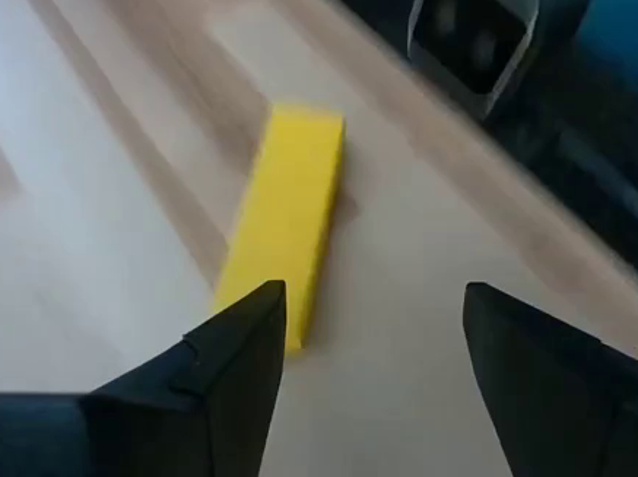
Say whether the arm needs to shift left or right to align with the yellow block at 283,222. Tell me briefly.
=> Left, as far as I can tell.
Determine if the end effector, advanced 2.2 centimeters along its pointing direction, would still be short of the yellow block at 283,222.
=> yes
